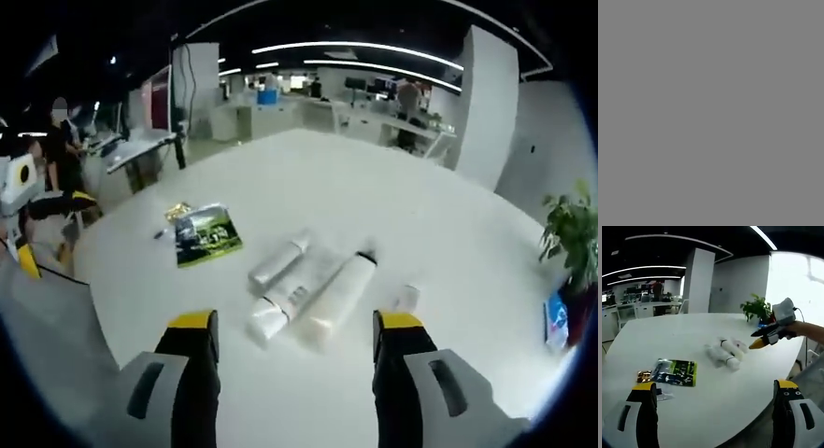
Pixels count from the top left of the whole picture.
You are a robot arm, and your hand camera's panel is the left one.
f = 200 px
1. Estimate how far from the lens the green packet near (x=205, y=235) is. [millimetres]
336
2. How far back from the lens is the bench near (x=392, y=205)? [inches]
17.3
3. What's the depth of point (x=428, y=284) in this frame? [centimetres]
25.8
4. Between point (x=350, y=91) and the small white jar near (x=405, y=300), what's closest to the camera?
small white jar near (x=405, y=300)
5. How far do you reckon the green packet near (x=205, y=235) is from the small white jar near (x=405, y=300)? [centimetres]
33.6
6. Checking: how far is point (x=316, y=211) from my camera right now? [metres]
0.409
